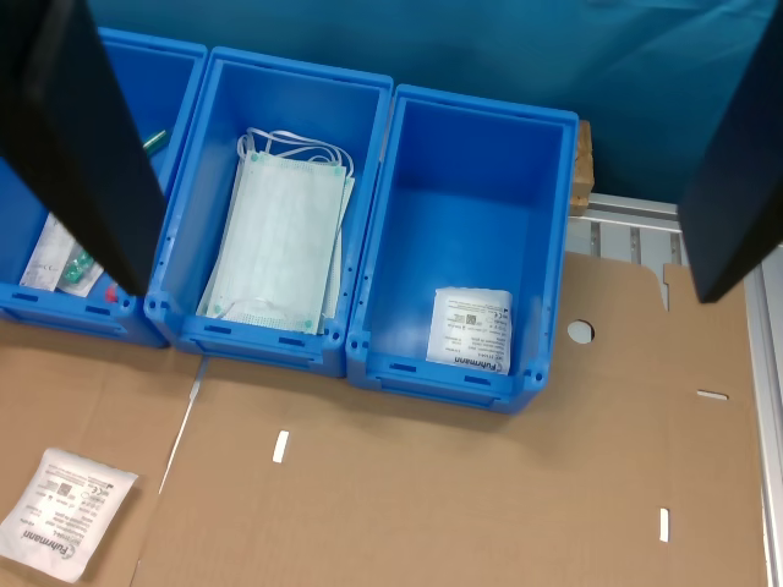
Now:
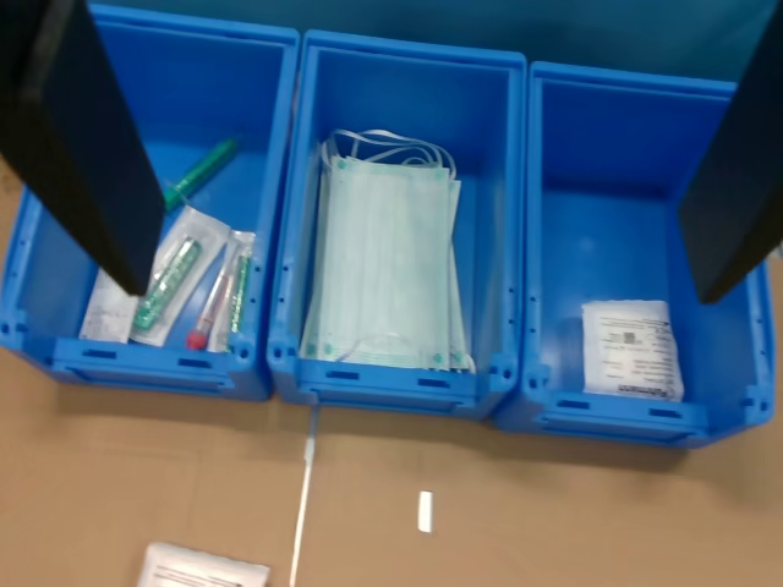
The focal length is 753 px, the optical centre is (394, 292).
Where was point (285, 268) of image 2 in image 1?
[168, 238]
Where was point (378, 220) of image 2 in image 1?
[278, 207]
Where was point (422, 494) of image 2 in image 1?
[281, 433]
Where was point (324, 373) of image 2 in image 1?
[203, 327]
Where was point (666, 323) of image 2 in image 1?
[505, 309]
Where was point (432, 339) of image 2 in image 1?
[307, 308]
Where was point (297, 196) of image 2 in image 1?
[187, 180]
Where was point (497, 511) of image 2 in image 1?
[340, 452]
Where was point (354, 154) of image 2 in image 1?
[267, 150]
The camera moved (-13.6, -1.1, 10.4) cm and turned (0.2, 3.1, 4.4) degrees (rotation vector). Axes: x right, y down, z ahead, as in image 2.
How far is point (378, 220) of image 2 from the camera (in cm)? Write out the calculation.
In image 1: (278, 207)
Lens distortion: small
With the camera's turn undone = (278, 207) rotated by (-0.2, -3.1, -4.4) degrees = (230, 220)
Parallax in x = 230 - 378 = -148 px
Pixels from centre = 230 - 394 = -164 px
Depth = (focal length * move right - pixels from centre * move ahead) / parallax = (753 * (-13.6) - (-164) * 10.4) / (-148) = (-10240.8 - (-1705.6)) / (-148) = -8535.2 / (-148) = 57.7 cm
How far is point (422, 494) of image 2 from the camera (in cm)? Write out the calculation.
In image 1: (281, 433)
Lens distortion: small
With the camera's turn undone = (281, 433) rotated by (-0.2, -3.1, -4.4) degrees = (250, 447)
Parallax in x = 250 - 422 = -172 px
Pixels from centre = 250 - 394 = -144 px
Depth = (focal length * move right - pixels from centre * move ahead) / parallax = (753 * (-13.6) - (-144) * 10.4) / (-172) = (-10240.8 - (-1497.6)) / (-172) = -8743.2 / (-172) = 50.8 cm
